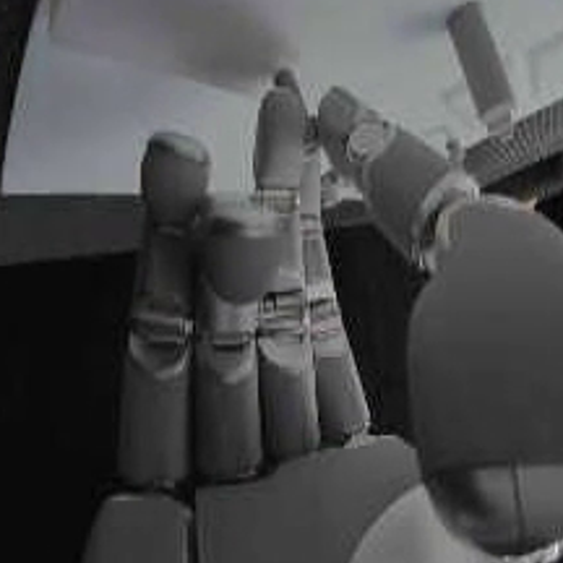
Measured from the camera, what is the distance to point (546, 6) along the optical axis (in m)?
0.122

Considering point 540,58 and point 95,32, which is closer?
point 95,32

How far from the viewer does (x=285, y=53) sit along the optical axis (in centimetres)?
11.3

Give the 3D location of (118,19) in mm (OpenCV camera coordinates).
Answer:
(-45, -52, 78)

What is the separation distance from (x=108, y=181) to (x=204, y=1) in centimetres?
13.2

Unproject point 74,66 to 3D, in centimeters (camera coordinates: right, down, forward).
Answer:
(-7.6, -5.6, 10.6)

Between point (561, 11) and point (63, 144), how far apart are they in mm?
260

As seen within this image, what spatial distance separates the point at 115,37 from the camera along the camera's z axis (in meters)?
0.083

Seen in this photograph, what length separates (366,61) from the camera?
13.0 centimetres

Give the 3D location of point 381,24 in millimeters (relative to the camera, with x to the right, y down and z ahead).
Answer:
(33, -74, 108)

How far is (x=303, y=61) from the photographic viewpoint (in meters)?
0.120

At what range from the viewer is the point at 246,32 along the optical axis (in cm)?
9.9

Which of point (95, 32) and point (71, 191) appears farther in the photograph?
point (71, 191)

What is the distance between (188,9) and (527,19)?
0.170 m

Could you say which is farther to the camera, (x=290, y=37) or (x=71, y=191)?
(x=71, y=191)

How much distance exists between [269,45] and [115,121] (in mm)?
78

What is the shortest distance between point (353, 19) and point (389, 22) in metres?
0.016

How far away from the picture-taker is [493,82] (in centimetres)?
9.9

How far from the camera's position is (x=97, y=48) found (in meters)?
0.084

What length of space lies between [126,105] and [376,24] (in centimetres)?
10.3

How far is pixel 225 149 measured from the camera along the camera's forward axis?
7.62 inches
